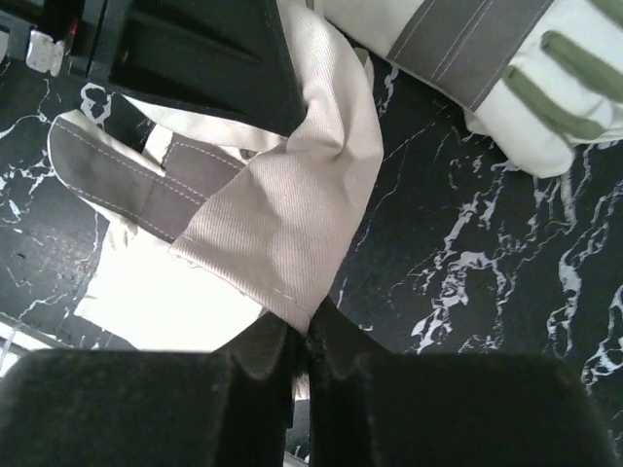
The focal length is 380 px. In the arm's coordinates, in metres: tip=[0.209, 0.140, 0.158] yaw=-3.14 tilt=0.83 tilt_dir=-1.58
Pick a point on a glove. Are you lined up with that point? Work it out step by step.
Glove: at (267, 226)
Going straight down, the gripper lands at: (305, 256)
Offset right in the picture ≈ -0.012 m
Offset up in the picture ≈ 0.024 m
Picture right, in the arm's axes = (cos(yaw), sin(yaw)) = (cos(-3.14), sin(-3.14)) = (-1.000, -0.002)
Picture up, in the arm's axes = (-sin(yaw), cos(yaw)) = (0.002, -1.000)
Move = offset right · picture right + offset up · picture up = -0.012 · (-1.000, -0.002) + 0.024 · (0.002, -1.000) = (0.012, -0.024) m
Target = tip + move = (0.209, 0.140) + (0.012, -0.024) = (0.221, 0.116) m
Distance to move = √(0.012² + (-0.024)²) = 0.027 m
Lined up (within 0.02 m)? 0.027 ≥ 0.02, so no
